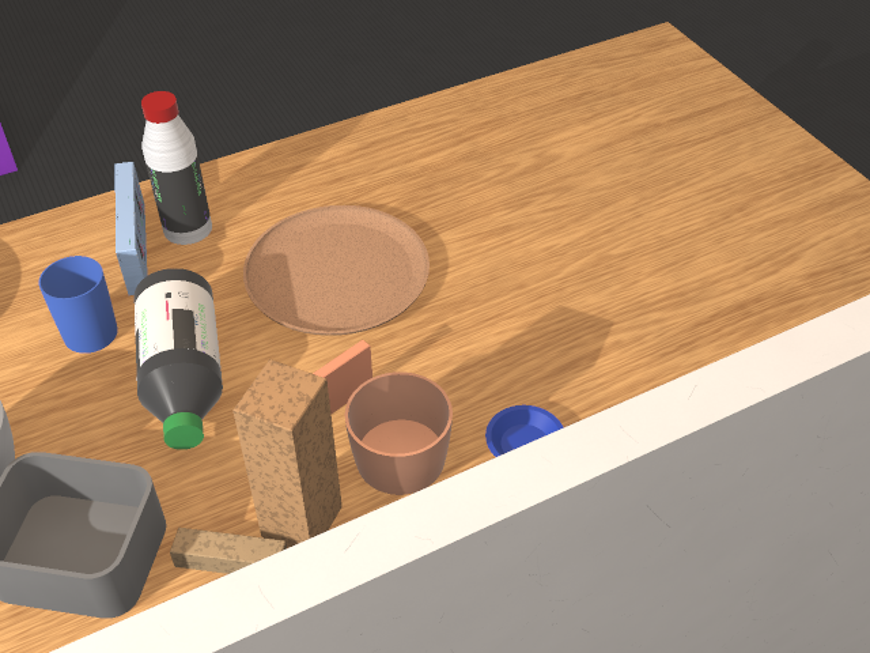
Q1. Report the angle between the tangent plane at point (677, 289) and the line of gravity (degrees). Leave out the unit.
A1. 90

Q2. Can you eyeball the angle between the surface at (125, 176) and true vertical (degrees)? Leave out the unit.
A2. 88

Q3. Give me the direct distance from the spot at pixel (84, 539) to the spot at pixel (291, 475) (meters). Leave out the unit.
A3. 0.192

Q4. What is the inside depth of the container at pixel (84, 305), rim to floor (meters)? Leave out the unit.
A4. 0.063

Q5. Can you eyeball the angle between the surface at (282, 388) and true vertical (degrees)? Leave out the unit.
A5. 90

